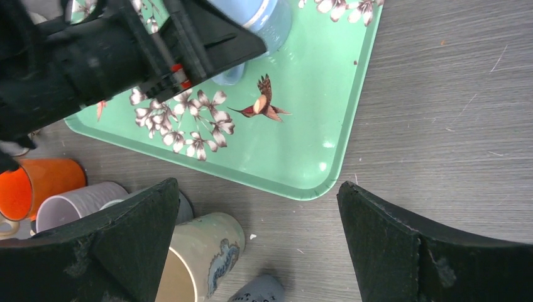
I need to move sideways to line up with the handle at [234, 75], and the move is 3.3 centimetres to the left.
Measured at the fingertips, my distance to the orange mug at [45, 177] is 39.3 centimetres.
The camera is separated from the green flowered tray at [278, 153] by 34.3 centimetres.
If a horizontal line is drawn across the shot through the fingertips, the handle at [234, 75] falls above it.
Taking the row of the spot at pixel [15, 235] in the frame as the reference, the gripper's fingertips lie above it.
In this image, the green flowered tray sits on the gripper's right.
